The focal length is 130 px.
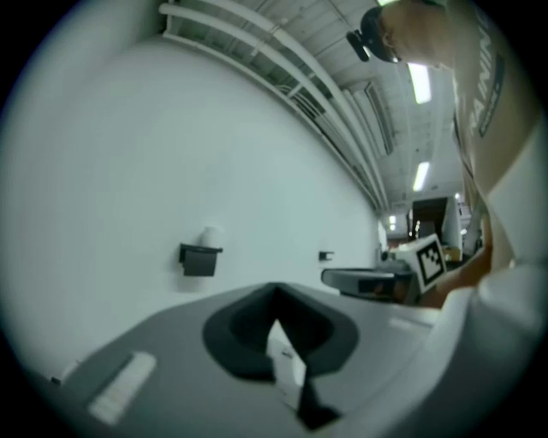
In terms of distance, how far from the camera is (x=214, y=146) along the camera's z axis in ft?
2.068

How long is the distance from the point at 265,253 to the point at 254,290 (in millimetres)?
722

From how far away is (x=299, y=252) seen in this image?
39.98 inches

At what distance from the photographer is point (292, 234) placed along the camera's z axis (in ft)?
3.214

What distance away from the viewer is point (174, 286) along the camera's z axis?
45.5 cm

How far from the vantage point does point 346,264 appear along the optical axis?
1.702 metres

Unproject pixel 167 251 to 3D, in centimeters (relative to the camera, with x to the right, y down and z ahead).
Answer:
(-46.8, 14.2, 45.9)

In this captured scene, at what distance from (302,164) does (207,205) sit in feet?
3.082

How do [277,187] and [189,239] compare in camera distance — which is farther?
[277,187]

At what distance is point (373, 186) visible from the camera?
240.5cm

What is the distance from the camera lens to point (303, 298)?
7.7 centimetres

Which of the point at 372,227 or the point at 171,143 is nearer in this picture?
the point at 171,143

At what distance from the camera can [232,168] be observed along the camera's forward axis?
69.8cm

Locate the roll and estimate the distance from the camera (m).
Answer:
(207, 237), 0.512 m

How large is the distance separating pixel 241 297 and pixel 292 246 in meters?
0.916

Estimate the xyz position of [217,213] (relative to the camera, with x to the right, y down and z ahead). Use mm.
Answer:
(-295, -26, 626)

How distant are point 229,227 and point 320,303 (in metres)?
0.655

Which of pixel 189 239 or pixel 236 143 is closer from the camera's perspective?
pixel 189 239
